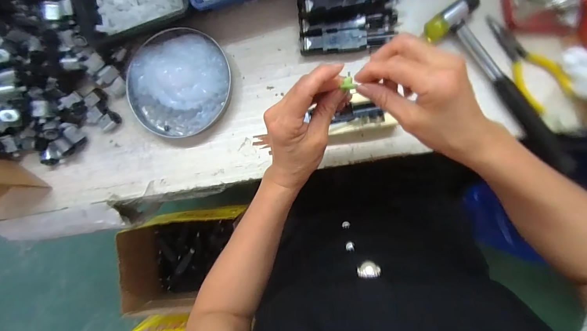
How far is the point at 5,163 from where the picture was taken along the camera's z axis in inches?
15.34

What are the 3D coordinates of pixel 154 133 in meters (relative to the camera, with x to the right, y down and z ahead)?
(-0.196, -0.044, 0.403)

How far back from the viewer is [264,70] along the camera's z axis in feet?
1.277

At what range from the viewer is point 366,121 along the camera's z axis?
34.8 cm

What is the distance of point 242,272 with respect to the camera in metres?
0.306

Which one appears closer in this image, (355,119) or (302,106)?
(302,106)

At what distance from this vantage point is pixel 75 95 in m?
0.403

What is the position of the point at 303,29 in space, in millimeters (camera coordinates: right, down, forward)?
(12, -173, 364)

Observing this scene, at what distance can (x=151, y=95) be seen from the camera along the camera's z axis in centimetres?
39.6

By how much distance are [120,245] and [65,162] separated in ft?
1.148

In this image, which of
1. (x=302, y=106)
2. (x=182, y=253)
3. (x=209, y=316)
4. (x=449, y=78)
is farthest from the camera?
(x=182, y=253)

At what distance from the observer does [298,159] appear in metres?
0.260

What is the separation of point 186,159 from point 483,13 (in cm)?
42.5

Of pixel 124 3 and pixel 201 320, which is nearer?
pixel 201 320

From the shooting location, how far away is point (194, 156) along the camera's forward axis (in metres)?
0.396

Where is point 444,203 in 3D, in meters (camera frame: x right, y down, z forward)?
(0.232, 0.058, 0.437)

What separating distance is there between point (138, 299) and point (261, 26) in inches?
29.50

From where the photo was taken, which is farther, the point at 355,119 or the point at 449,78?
the point at 355,119

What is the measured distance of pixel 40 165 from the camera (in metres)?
0.425

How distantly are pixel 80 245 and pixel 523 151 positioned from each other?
62.06 inches

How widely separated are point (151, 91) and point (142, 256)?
0.557m

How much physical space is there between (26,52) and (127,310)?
61.8 centimetres

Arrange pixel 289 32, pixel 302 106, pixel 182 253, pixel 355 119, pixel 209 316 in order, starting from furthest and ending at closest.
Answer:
pixel 182 253 > pixel 289 32 > pixel 355 119 > pixel 209 316 > pixel 302 106
